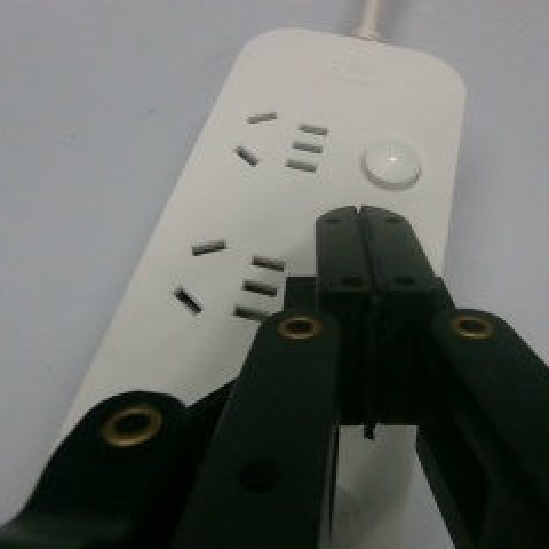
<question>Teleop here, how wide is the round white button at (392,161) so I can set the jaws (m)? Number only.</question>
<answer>0.015</answer>
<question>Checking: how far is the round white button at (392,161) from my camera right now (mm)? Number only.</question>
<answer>132</answer>
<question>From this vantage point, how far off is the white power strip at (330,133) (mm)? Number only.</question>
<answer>137</answer>
